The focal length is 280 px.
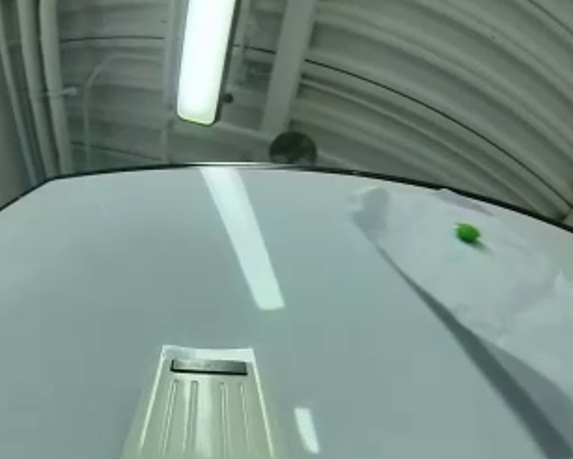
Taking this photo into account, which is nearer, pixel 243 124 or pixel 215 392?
pixel 215 392

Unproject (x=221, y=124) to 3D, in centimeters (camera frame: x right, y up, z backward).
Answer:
(-28.7, 51.0, -136.2)

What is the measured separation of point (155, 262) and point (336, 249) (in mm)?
153

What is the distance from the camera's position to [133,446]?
6.4 centimetres

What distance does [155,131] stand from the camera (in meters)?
1.671

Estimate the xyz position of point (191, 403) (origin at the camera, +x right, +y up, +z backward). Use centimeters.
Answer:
(-3.3, -6.2, -8.5)

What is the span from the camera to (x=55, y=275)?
0.661ft

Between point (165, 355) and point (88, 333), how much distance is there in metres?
0.090

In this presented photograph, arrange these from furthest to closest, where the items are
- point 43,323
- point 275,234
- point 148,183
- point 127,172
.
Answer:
1. point 127,172
2. point 148,183
3. point 275,234
4. point 43,323

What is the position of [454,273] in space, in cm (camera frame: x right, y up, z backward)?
(13.7, -2.8, -22.7)

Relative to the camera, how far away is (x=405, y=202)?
0.347 m

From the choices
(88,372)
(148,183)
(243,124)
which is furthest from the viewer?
(243,124)

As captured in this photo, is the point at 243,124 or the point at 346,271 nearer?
the point at 346,271

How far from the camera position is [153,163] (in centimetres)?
176.9

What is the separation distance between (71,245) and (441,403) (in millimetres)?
342

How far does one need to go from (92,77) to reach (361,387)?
6.675 ft

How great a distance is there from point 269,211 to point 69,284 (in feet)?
0.685

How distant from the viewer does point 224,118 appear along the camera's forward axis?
1.574 metres

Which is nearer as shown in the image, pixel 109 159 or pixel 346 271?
pixel 346 271

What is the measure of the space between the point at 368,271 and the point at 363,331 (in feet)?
0.213

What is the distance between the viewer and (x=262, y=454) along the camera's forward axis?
0.075 meters

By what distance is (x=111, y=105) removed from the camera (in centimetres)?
160.3

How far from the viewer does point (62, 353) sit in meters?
0.127
